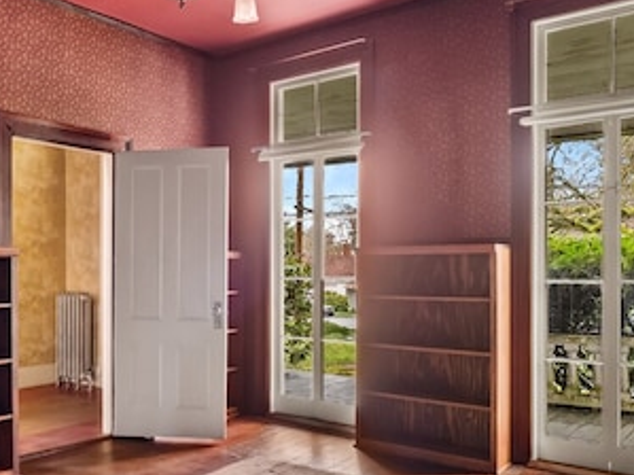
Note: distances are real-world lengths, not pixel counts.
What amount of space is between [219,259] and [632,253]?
282 centimetres

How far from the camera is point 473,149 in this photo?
4.86m

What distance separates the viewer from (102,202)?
16.8ft

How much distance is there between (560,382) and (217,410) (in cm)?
247

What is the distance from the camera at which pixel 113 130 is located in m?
5.12

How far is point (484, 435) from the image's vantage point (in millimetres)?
4598

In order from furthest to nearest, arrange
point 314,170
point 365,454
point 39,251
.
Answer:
point 39,251 > point 314,170 > point 365,454

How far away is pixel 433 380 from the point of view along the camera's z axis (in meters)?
4.88

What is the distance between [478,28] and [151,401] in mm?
3706

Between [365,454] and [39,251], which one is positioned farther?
[39,251]

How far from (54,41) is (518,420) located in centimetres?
429

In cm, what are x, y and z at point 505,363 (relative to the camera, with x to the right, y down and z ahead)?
(126, 87, 455)

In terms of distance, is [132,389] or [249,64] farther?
[249,64]

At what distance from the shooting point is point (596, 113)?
14.7ft

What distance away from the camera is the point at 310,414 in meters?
5.61

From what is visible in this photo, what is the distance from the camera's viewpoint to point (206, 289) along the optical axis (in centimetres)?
495

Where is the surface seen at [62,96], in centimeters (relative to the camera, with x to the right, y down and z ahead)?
(-192, -105, 471)

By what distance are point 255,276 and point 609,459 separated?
3055 millimetres

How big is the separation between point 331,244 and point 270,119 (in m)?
1.29

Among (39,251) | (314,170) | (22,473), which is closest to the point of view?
(22,473)

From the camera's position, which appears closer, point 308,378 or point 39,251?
point 308,378

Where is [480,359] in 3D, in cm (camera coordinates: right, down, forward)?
(112, 86, 466)

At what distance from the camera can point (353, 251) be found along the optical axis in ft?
18.0
